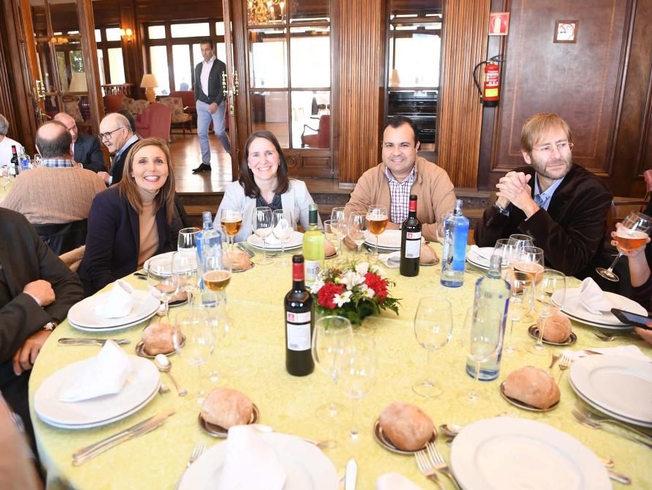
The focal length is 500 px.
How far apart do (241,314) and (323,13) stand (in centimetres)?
429

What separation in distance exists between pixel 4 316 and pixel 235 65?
4.31 metres

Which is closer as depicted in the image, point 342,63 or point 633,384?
point 633,384

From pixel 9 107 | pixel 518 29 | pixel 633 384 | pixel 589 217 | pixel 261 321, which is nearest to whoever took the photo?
pixel 633 384

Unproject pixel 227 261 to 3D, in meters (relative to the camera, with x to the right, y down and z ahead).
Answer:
(-0.31, 0.05, 1.54)

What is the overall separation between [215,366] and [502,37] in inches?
172

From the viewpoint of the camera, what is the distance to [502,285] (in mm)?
1212

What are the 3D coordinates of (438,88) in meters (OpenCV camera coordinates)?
(1.11, -1.54, 4.93)

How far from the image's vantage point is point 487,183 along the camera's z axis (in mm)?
4945

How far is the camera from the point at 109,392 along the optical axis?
1.10m

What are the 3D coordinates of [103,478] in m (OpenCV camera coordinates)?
(-0.41, 0.43, 0.91)

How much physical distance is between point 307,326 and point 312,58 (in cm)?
456

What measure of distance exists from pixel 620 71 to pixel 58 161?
15.2ft

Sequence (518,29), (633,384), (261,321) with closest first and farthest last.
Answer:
(633,384) → (261,321) → (518,29)

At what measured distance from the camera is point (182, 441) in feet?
3.32

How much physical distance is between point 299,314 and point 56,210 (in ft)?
7.16

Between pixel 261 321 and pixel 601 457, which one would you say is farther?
pixel 261 321

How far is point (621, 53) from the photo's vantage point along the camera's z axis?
4.42 m

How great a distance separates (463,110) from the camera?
188 inches

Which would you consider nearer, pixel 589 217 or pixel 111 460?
pixel 111 460

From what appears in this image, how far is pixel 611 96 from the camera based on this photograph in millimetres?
4553

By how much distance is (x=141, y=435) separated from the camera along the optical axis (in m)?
1.02

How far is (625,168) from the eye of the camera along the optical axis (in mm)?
4696
